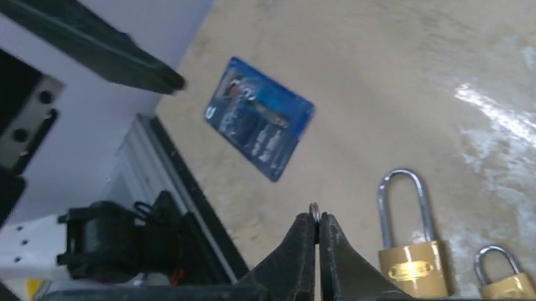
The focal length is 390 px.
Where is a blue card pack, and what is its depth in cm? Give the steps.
Position in the image: (262, 117)
Edge pixels: (237, 147), (276, 82)
Size in pixels = √((276 - 237)² + (147 - 82)²) = 76 px
Actual size ≈ 9.9 cm
Depth = focal length × actual size / size in pixels = 390 × 9.9 / 76 = 50.8 cm
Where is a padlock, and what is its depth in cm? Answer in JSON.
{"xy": [415, 266], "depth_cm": 31.9}
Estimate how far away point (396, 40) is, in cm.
39.0
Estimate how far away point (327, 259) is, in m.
0.095
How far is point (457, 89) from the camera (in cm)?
34.1
